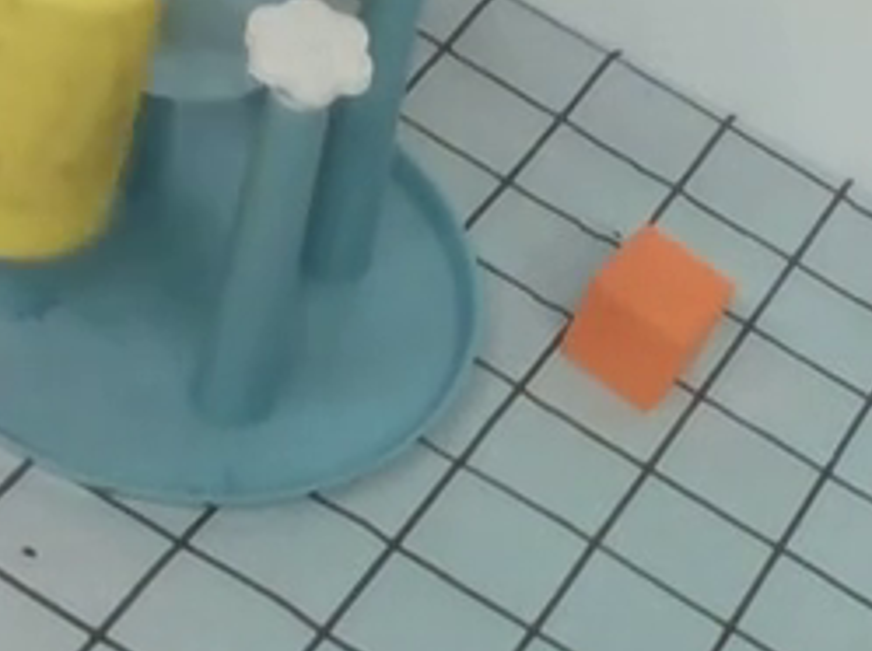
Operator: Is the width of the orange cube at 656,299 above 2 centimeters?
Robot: yes
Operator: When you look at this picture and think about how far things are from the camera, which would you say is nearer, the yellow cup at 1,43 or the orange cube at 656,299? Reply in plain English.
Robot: In the depth comparison of the yellow cup at 1,43 and the orange cube at 656,299, the closer one is the yellow cup.
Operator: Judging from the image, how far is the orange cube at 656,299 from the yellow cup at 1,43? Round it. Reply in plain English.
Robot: Measured point to point, the orange cube at 656,299 and the yellow cup at 1,43 are 23 centimeters apart.
